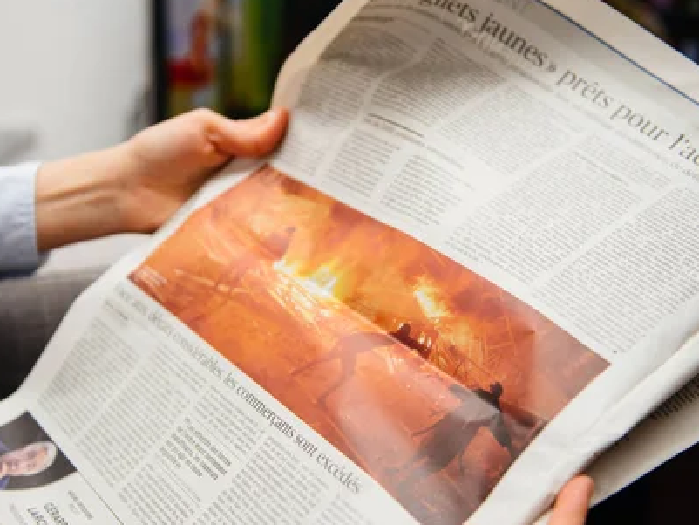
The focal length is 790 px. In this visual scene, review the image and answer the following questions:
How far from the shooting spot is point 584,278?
39cm

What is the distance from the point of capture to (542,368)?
14.7 inches

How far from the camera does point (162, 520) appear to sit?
15.6 inches

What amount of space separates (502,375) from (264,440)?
12 centimetres

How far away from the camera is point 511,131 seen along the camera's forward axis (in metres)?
0.45

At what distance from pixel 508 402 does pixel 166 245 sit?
27 cm

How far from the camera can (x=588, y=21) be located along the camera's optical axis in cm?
45

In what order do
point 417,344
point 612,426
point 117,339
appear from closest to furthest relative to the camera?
point 612,426 < point 417,344 < point 117,339

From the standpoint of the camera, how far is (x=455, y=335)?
40 cm

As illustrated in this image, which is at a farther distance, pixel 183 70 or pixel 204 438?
pixel 183 70

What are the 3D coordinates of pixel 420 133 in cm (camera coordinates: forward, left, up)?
(48, -4, 8)

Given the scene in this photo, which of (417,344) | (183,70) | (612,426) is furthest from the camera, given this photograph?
(183,70)

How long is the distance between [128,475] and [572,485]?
9.2 inches

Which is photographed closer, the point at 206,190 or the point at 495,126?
the point at 495,126

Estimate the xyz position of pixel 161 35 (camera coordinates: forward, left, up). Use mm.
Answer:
(1162, 283, 340)

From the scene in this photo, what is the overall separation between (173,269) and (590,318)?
264 mm

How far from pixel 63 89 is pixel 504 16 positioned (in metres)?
0.91

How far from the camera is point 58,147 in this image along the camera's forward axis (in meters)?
1.22

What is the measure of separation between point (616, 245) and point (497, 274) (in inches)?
2.3

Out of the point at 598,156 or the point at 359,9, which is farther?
the point at 359,9

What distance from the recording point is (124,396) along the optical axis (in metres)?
0.46

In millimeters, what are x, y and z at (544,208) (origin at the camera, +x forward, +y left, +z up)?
(420, -102, 28)

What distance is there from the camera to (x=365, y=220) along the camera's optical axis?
1.54 feet
